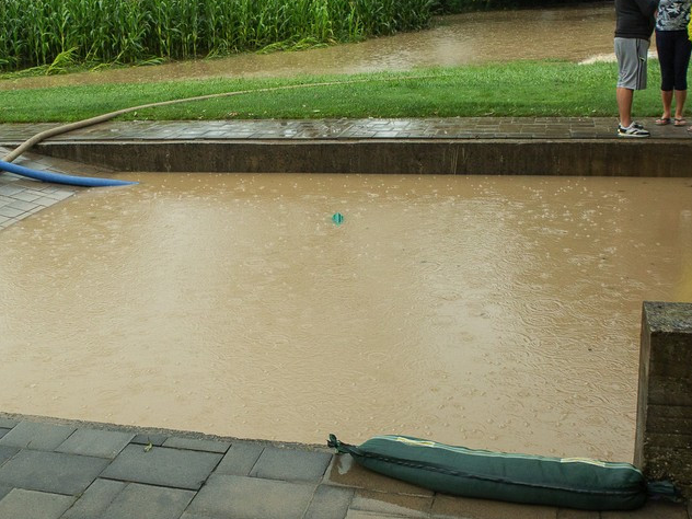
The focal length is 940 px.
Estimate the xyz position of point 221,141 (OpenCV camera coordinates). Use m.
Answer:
(-1.14, -1.08, 8.55)

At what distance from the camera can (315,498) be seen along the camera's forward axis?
9.55ft

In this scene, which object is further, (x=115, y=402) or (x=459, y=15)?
(x=459, y=15)

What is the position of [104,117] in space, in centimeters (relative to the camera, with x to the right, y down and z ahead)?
(-261, -153, 993)

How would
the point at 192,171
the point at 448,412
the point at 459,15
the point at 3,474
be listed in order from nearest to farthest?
1. the point at 3,474
2. the point at 448,412
3. the point at 192,171
4. the point at 459,15

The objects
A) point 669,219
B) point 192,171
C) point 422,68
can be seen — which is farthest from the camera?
point 422,68

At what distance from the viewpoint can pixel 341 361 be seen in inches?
187

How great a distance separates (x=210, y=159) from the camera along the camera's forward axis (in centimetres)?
859

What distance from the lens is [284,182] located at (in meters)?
8.24

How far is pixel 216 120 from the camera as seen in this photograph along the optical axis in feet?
31.8

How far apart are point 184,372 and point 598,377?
197cm

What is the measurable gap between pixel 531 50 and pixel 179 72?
7.10 meters

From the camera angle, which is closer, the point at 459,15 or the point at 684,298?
the point at 684,298

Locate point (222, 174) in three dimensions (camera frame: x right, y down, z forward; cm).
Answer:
(-113, -78, 854)

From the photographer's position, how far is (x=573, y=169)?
798 cm

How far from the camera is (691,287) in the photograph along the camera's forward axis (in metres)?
5.67

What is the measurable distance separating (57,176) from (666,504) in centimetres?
655

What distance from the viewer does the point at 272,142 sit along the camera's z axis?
8460 mm

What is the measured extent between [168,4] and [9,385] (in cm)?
1591

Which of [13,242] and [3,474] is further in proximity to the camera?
[13,242]

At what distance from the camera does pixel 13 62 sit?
58.3 feet

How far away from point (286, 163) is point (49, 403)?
447cm

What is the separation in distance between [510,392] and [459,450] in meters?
1.36
